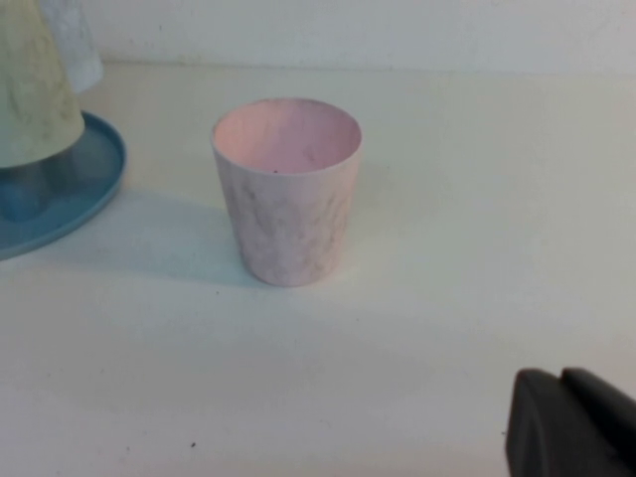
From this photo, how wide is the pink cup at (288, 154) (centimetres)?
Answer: About 6.9 centimetres.
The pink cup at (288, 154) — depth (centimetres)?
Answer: It's about 37.0 centimetres away.
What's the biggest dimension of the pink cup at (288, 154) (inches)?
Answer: I'd say 4.3 inches.
